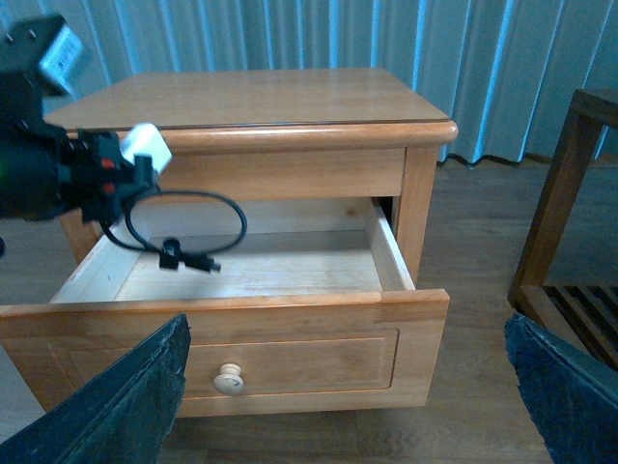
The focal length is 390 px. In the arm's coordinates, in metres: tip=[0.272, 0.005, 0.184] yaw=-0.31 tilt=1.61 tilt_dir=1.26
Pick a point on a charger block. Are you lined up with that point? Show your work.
Charger block: at (148, 145)
Going straight down, the gripper lands: below the image
Gap right in the image ≈ -0.132 m
Gap up in the image ≈ 0.208 m
Image right, in the arm's axes = (cos(yaw), sin(yaw)) = (cos(-0.31), sin(-0.31)) = (0.952, -0.305)
Image up, in the arm's axes = (-sin(yaw), cos(yaw)) = (0.305, 0.952)
Move = gap right × image right + gap up × image up = -0.132 × (0.952, -0.305) + 0.208 × (0.305, 0.952) = (-0.062, 0.238) m
Target = tip + move = (0.272, 0.005) + (-0.062, 0.238) = (0.210, 0.243) m
Distance to move = √((-0.062)² + 0.238²) = 0.246 m
Lined up (within 0.02 m)? 0.246 ≥ 0.02, so no
